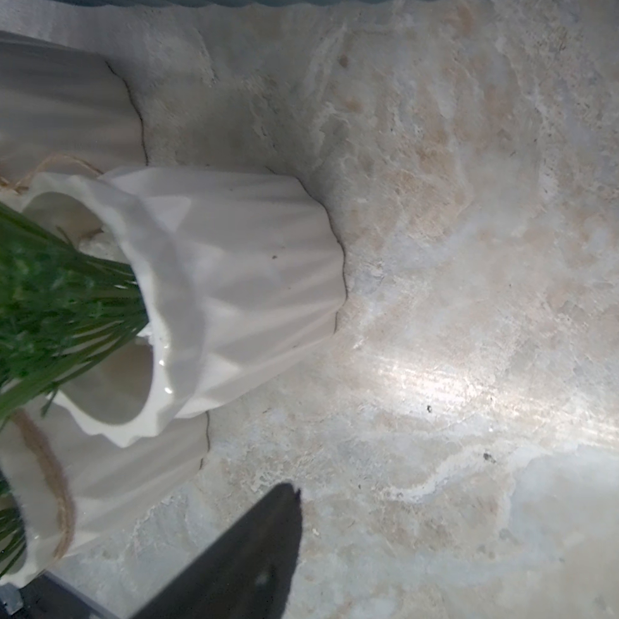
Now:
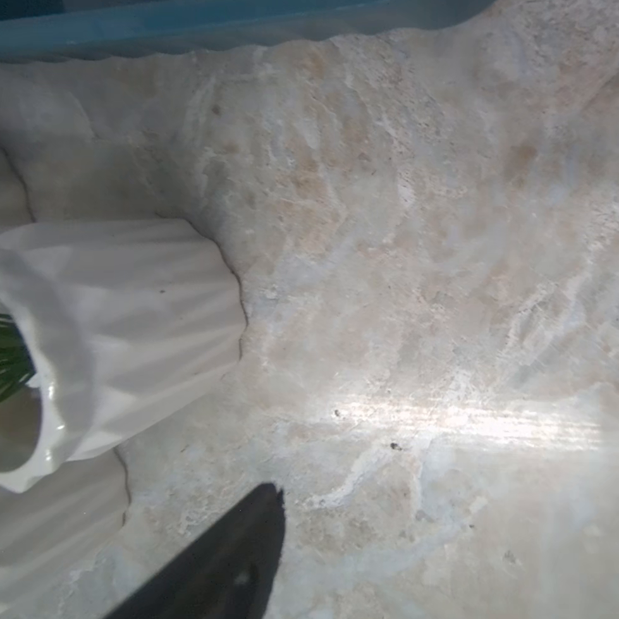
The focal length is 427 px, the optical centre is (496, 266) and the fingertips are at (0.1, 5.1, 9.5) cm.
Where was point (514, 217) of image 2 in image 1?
out of view
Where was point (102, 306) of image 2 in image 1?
[217, 267]
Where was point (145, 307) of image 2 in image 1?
[257, 273]
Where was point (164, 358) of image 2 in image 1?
[270, 329]
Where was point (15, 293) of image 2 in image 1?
[137, 243]
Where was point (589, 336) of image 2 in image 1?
out of view
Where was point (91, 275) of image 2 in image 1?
[210, 232]
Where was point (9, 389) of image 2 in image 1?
[122, 340]
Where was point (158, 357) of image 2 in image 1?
[264, 328]
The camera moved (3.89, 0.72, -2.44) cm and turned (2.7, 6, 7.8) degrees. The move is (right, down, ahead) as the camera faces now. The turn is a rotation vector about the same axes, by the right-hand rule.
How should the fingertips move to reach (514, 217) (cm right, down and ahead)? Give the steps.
Match in image 1: out of view, so can't triangulate
Depth ≈ 17.9 cm
Right of the camera ≈ 0.8 cm
Down from the camera ≈ -1.9 cm
Offset = (right, down, depth) - fingertips = (0.8, -1.9, 17.9) - (0.1, 5.1, 9.5) = (0.7, -7.0, 8.4) cm
Would closing now pinch that exact spot? no
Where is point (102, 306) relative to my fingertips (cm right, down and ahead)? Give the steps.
Match in image 1: (217, 267)
Lens distortion: small
Without the rotation = (217, 267) rotated by (-2.7, -6, -7.8) degrees = (152, 332)
Disparity in x = 152 - 102 = 50 px
Pixels from centre = 152 - 496 = -344 px
Depth = (focal length · move right - pixels from centre · move ahead) / disparity = (427 · 3.89 - (-344) · (-2.44)) / 50 = (1661.03 - 839.36) / 50 = 821.67 / 50 = 16.4 cm
Right of the camera = (x - centre x) · depth / focal length = (102 - 496) · 16.4 / 427 = -15.1 cm
Down from the camera = (y - centre y) · depth / focal length = (306 - 266) · 16.4 / 427 = 1.5 cm
Offset = (right, down, depth) - fingertips = (-15.1, 1.5, 16.4) - (0.1, 5.1, 9.5) = (-15.2, -3.6, 6.9) cm
Would closing now pinch that exact spot? no
